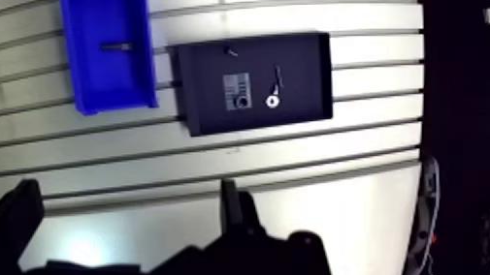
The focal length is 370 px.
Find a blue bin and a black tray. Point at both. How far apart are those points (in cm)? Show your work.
Blue bin: pixel (105, 11), depth ≈ 47.5 cm
Black tray: pixel (213, 64), depth ≈ 50.4 cm
Offset in the image plane ≈ 16.5 cm
Depth offset = 50.4 - 47.5 = 2.9 cm
Distance = √(offset in the image plane² + depth offset²) = √(16.5² + 2.9²) = 16.8 cm
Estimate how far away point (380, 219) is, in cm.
60.0
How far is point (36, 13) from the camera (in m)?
0.471
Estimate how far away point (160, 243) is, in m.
0.591
